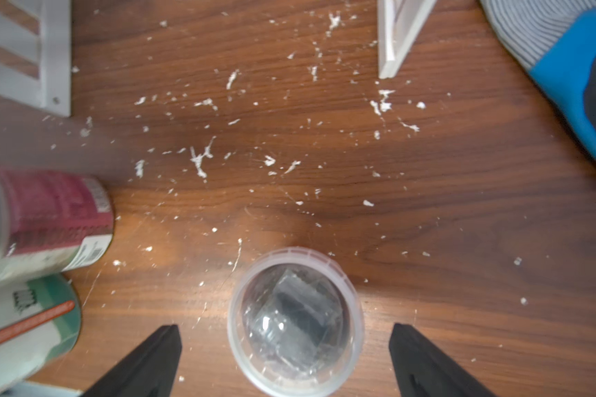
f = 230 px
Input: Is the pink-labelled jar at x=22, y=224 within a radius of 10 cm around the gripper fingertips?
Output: no
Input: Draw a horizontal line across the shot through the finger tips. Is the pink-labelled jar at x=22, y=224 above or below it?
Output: above
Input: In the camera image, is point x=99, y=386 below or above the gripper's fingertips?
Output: below
